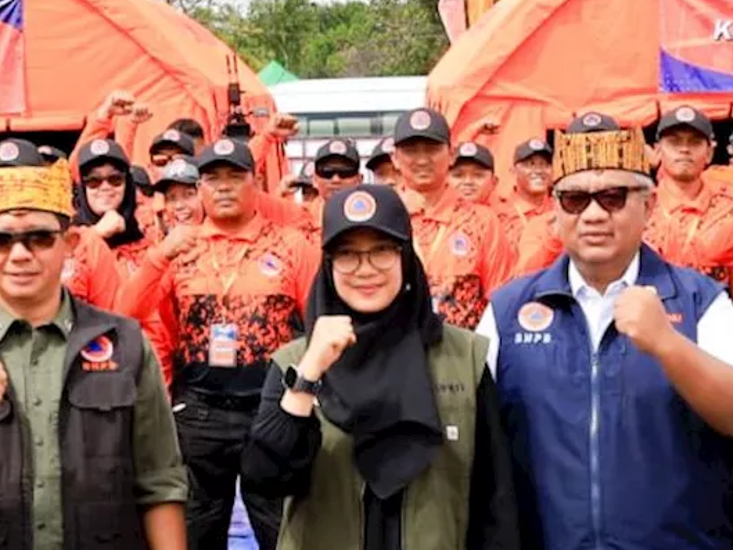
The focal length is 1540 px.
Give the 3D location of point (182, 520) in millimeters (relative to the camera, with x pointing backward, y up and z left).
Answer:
(-3726, -593, 446)

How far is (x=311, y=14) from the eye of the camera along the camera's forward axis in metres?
44.8

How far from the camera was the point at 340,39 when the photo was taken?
4471 centimetres

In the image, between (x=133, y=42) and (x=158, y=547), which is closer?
(x=158, y=547)

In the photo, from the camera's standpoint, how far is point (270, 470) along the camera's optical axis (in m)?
3.32

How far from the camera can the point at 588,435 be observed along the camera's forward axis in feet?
11.3

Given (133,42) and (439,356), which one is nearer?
(439,356)

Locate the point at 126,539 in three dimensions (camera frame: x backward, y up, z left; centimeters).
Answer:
(-356, -61, 55)

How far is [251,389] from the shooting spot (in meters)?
6.32

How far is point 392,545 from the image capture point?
342 centimetres

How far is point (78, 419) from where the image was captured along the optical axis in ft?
11.6

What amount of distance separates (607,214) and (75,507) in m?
1.39

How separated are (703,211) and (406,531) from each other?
4496mm

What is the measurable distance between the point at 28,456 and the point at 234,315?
289cm

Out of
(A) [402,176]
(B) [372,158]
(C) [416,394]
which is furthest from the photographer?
(B) [372,158]

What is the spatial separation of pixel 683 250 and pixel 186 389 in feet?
8.13

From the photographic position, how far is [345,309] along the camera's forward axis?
11.3ft

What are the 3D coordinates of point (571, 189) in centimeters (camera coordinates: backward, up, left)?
(-356, 20, -48)

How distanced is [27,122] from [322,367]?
9.35 m

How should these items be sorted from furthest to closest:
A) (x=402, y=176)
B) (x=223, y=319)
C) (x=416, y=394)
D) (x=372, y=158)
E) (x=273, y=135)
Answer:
1. (x=273, y=135)
2. (x=372, y=158)
3. (x=402, y=176)
4. (x=223, y=319)
5. (x=416, y=394)

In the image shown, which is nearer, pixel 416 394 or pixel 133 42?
pixel 416 394

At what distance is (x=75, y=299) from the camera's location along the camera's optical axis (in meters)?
3.71

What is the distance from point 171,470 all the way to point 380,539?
1.94 ft
